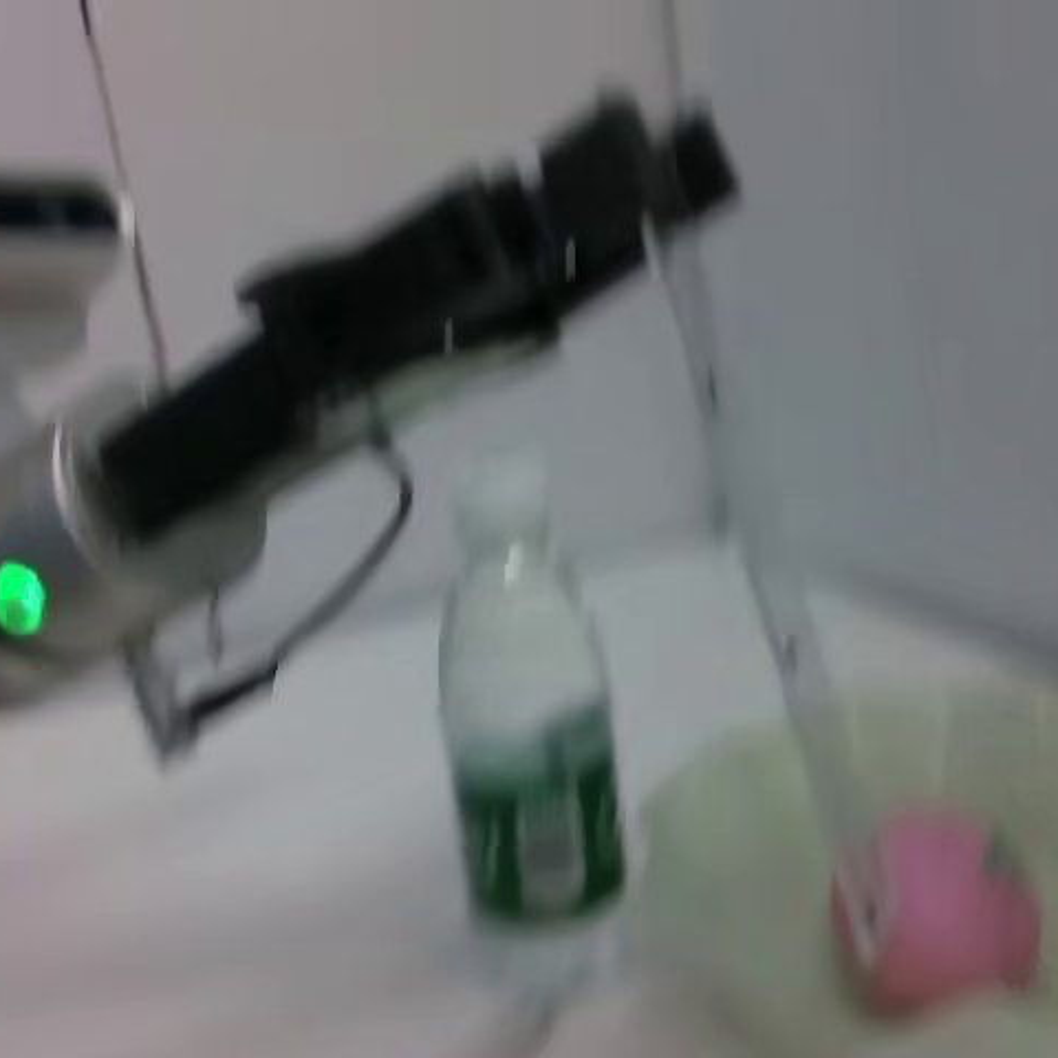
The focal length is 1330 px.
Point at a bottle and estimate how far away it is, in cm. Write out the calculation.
Location: (523, 688)
Edge pixels: (503, 457), (552, 991)
Size in the image = sqrt((552 - 503)**2 + (991 - 457)**2) = 536 px
True size ~ 18.6 cm
Depth = focal length * true size / size in the image = 1330 * 18.6 / 536 = 46.2 cm
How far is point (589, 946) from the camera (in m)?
0.47
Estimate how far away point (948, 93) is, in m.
0.67
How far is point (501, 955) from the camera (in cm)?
46.8
